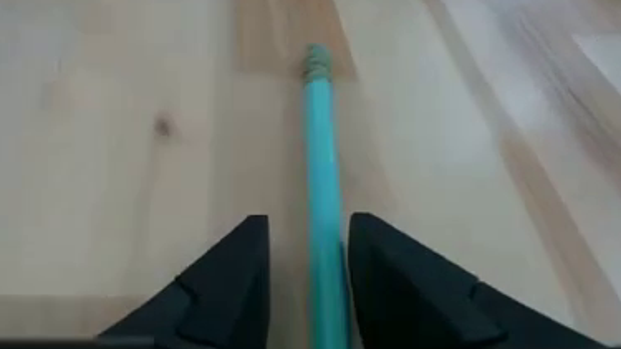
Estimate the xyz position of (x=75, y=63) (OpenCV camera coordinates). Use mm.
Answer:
(-65, -31, 142)

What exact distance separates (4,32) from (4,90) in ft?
0.084

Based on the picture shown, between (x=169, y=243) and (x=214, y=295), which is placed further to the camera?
(x=169, y=243)

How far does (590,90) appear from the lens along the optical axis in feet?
0.601

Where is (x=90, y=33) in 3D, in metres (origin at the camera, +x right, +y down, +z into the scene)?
(-0.065, -0.042, 0.151)

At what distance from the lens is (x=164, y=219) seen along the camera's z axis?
117mm

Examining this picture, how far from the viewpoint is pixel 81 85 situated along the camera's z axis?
137 millimetres

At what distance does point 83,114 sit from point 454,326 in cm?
10.4

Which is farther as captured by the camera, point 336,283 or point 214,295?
point 336,283

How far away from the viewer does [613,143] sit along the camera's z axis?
0.165 metres

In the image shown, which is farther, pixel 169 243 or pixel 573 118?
pixel 573 118

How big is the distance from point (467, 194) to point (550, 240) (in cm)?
2.2

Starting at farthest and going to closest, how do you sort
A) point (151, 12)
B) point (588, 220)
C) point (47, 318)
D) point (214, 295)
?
point (151, 12) → point (588, 220) → point (47, 318) → point (214, 295)

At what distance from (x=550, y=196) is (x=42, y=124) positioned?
0.131 meters

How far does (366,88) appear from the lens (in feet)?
0.533

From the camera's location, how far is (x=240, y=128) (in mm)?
139

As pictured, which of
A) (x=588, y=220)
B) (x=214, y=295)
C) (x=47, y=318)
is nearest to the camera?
(x=214, y=295)

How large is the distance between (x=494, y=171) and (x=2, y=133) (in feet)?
0.412

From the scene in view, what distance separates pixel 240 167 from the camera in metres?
0.131

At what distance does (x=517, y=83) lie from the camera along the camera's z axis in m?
0.179

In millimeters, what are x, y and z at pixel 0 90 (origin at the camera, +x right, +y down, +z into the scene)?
(-79, -22, 129)

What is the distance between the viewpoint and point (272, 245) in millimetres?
116

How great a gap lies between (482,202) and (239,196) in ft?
0.201
